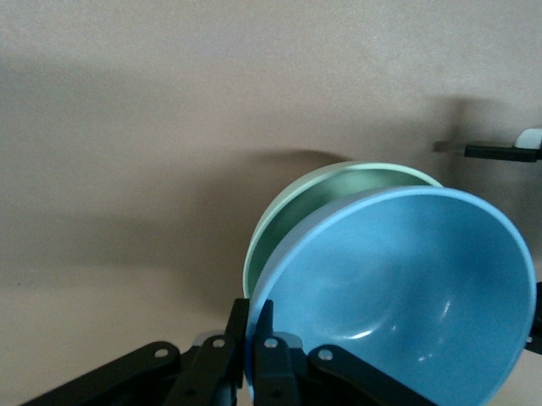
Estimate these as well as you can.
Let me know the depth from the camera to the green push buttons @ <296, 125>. not in view
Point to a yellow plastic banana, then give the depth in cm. no yellow plastic banana visible
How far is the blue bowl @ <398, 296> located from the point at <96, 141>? ~20.3 centimetres
